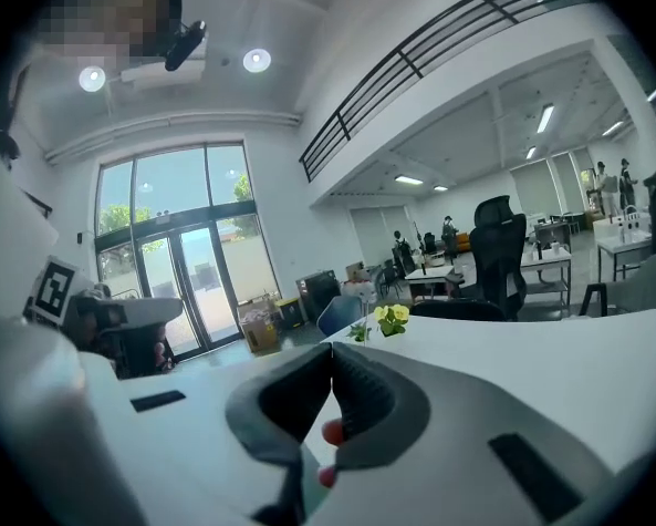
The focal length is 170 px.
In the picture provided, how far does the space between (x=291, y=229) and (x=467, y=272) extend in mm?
4157

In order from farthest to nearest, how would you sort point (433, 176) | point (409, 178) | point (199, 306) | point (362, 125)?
point (433, 176) → point (409, 178) → point (199, 306) → point (362, 125)

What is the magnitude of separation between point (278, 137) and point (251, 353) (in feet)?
15.114

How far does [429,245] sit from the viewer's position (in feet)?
17.393

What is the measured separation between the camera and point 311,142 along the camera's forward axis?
313.1 cm

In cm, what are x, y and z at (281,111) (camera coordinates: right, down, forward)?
(-111.2, -353.9, 303.6)

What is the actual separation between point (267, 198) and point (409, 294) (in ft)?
11.845

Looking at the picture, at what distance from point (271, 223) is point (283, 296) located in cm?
149.8

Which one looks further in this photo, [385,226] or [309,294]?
[385,226]

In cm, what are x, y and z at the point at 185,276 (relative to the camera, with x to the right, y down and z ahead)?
(-261.7, 24.7, 253.9)

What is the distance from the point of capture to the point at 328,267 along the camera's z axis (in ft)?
12.560

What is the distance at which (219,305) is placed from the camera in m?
2.822

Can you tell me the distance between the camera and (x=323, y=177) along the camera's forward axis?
3032 millimetres

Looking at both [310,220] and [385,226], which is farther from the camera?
[385,226]

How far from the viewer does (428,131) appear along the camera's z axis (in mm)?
1911

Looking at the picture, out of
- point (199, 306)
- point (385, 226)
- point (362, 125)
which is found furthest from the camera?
point (385, 226)

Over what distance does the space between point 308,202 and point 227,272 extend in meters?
2.292

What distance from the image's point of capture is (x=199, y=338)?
256.1 centimetres

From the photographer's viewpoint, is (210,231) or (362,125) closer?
(362,125)

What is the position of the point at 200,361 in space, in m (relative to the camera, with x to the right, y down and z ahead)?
(-2.235, 1.722, 2.281)

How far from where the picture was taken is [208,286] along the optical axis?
2.758 m

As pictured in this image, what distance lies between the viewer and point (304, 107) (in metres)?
3.098

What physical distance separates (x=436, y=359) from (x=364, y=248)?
424.8 centimetres
